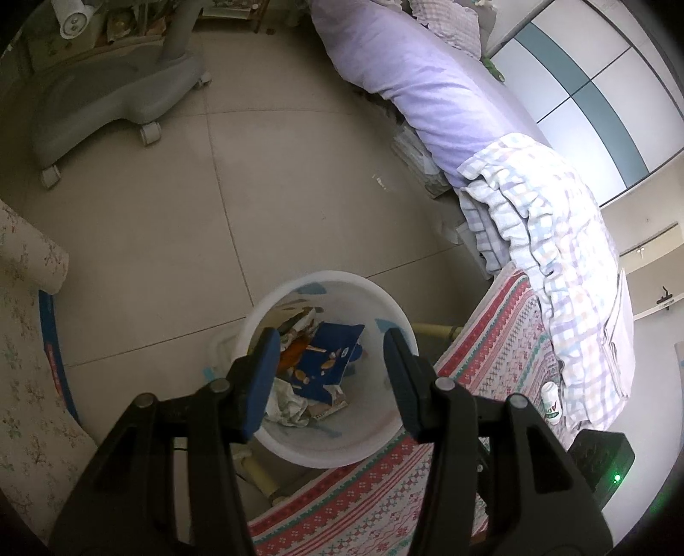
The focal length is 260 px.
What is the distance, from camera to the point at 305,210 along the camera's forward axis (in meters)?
0.626

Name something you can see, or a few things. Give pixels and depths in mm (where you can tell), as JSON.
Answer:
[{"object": "small white bottle", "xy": [549, 400]}, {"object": "blue snack package", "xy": [329, 355], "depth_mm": 303}, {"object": "white round trash bin", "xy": [398, 319], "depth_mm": 262}]

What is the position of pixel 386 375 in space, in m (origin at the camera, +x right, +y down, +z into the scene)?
(0.063, 0.121, 0.277)

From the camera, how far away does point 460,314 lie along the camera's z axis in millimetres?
742

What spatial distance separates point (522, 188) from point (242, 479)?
74.2 centimetres

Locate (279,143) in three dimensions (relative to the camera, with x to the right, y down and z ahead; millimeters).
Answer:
(-145, -353, 668)

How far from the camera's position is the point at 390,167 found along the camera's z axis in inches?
32.50

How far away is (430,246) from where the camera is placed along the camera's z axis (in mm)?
777

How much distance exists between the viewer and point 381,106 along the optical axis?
90.8cm

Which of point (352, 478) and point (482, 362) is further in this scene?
point (482, 362)

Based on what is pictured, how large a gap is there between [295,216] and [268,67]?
0.703 metres

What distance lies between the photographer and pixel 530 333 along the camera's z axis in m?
0.360

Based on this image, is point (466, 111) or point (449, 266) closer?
point (466, 111)

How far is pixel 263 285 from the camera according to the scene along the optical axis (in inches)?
20.65

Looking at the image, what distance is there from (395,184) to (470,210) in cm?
34.3

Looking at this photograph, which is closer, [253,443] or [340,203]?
[253,443]

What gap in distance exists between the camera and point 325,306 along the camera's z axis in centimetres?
30.9

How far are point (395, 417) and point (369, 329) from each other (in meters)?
0.107
